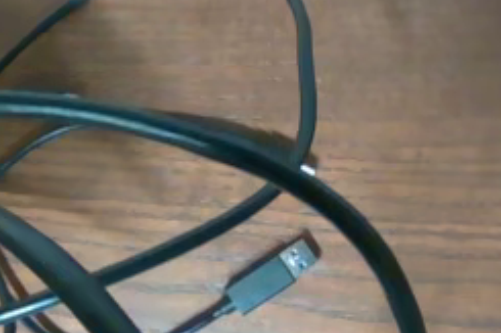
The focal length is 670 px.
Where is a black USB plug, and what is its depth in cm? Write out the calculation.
Location: (270, 276)
Endpoints: (229, 303), (316, 246)
Span in the image = sqrt((316 - 229)^2 + (303 - 246)^2) = 104 px
Physical span: about 4.4 cm
Distance from the camera = focal length * physical span / span in the image = 670 * 4.4 / 104 = 28.3 cm
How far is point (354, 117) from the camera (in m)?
0.279
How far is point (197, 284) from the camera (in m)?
0.291
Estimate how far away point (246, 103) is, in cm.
28.9
